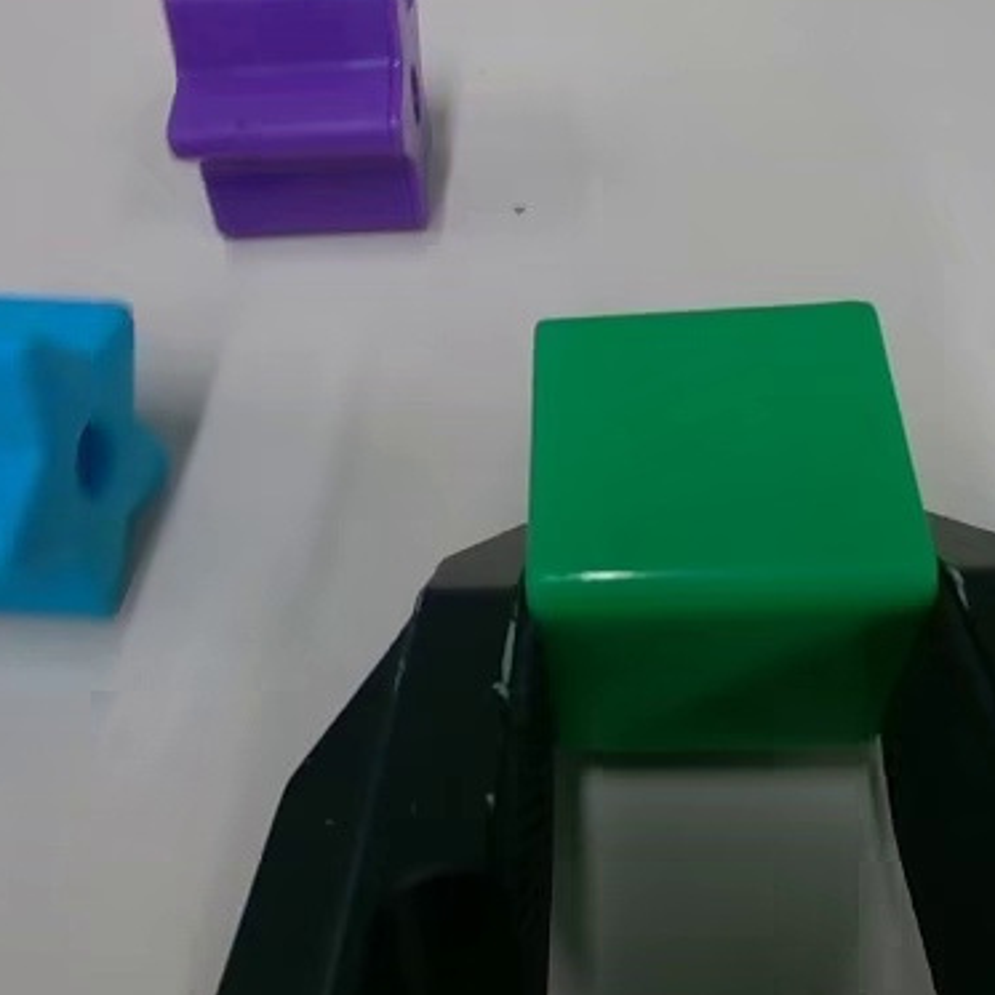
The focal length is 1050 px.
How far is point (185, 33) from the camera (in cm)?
13.6
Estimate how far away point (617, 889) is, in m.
0.085
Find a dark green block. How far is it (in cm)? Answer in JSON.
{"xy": [729, 558], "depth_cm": 7.5}
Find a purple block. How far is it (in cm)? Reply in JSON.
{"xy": [297, 110], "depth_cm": 13.7}
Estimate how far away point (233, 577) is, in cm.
10.7
